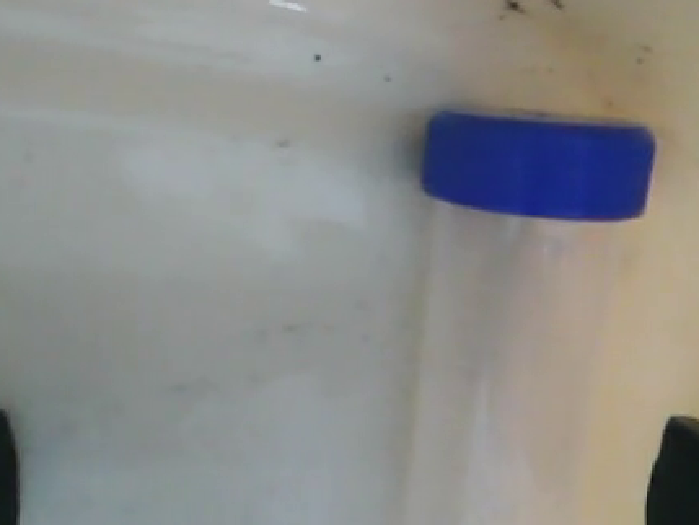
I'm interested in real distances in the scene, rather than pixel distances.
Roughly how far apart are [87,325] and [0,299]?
0.012 meters

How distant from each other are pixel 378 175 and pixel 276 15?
0.029 m

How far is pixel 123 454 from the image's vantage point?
127 millimetres

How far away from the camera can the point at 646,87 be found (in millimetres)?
116

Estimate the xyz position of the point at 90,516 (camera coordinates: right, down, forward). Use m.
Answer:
(-0.041, 0.040, 0.127)

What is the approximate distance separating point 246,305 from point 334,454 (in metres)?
0.031

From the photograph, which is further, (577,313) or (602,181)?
(577,313)

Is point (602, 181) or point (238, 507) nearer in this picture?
point (602, 181)

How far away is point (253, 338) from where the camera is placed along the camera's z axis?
129 mm

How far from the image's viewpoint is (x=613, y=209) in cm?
11.2

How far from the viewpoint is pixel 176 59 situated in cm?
11.6

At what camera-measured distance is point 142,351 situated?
0.407ft

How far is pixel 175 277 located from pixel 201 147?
0.020 meters

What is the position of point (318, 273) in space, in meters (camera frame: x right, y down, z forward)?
(-0.005, 0.002, 0.130)

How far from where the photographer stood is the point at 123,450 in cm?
12.7

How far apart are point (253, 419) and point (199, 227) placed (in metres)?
0.034

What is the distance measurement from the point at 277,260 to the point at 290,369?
0.74 inches

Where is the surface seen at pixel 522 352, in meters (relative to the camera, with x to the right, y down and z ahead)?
(0.030, 0.016, 0.138)

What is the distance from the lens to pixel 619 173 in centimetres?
11.1

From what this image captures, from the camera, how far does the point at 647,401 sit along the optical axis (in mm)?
137

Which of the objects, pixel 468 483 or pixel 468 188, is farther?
pixel 468 483
